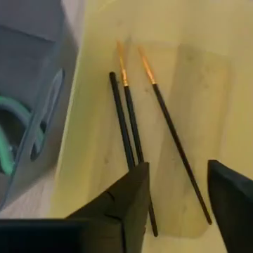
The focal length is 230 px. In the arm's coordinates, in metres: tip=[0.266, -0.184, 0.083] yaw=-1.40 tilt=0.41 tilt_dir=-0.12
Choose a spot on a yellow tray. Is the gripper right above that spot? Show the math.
Yellow tray: pixel (238, 84)
Spot straight below the gripper: (155, 154)
Error right in the picture: about 0.077 m
Error up in the picture: about 0.064 m
Picture right, in the arm's axes = (cos(yaw), sin(yaw)) = (cos(-1.40), sin(-1.40)) = (0.170, -0.985)
Picture up, in the arm's axes = (-sin(yaw), cos(yaw)) = (0.985, 0.170)
Move = error right * picture right + error up * picture up = 0.077 * (0.170, -0.985) + 0.064 * (0.985, 0.170) = (0.076, -0.065) m
New position = tip + move = (0.266, -0.184) + (0.076, -0.065) = (0.342, -0.249) m
Length of the move = sqrt(0.076^2 + (-0.065)^2) = 0.100 m
Lined up (within 0.02 m)? 0.100 >= 0.02, so no
